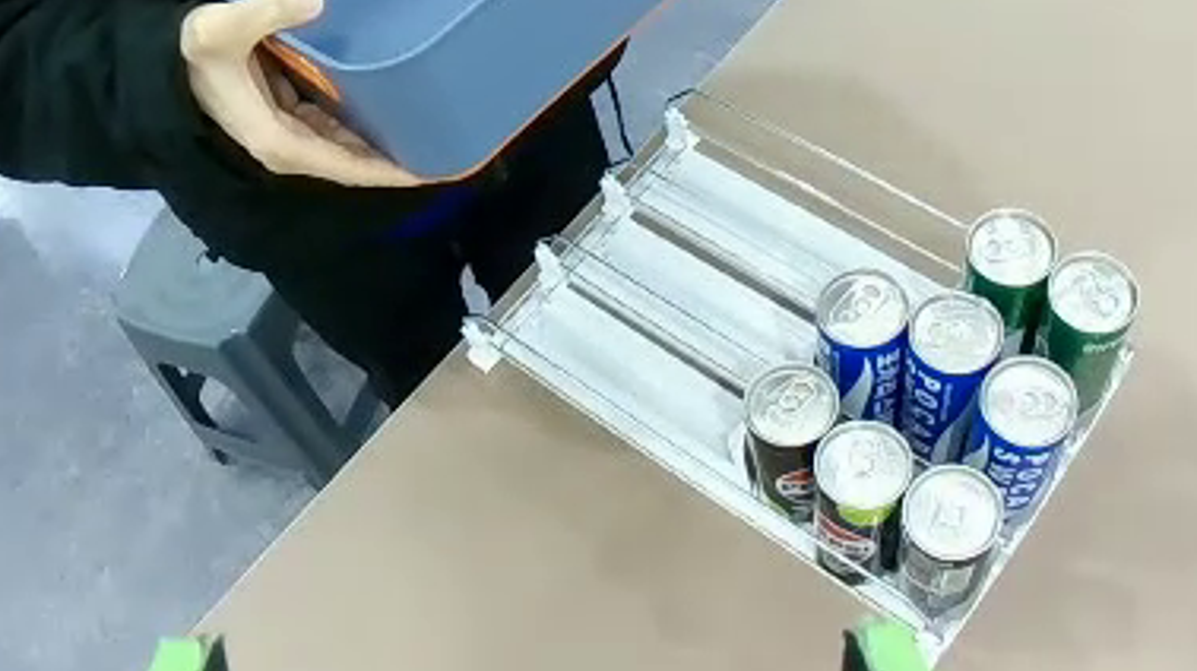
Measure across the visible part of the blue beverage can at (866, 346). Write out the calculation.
Actual span ≈ 4.3 cm
Opposite edges: (824, 346), (904, 346)
Apparent span = 904 - 824 = 80 px
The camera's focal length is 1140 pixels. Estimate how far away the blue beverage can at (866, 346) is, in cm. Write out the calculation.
Depth = focal length × actual span / apparent span = 1140 × 4.3 / 80 = 61.3 cm
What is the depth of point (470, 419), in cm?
78.0
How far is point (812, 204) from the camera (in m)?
0.808
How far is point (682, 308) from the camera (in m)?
0.783
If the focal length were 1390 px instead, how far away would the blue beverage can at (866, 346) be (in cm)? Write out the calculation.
Depth = focal length × actual span / apparent span = 1390 × 4.3 / 80 = 74.7 cm
